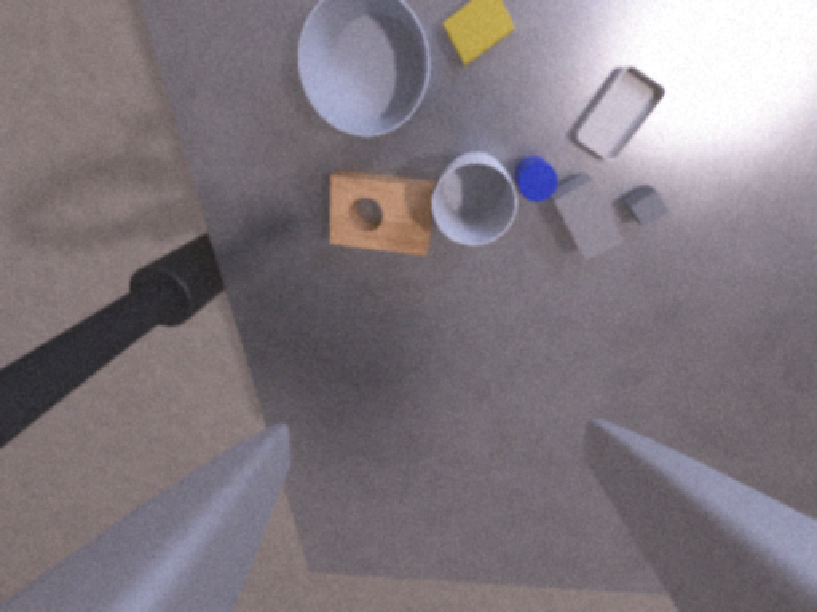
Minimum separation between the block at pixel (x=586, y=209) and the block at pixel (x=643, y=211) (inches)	0.8 inches
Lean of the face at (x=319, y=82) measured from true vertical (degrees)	10°
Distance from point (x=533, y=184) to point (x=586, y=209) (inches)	2.6 inches
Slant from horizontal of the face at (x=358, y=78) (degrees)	0°
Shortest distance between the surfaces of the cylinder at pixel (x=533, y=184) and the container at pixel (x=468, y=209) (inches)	0.3 inches
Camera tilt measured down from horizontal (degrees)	63°
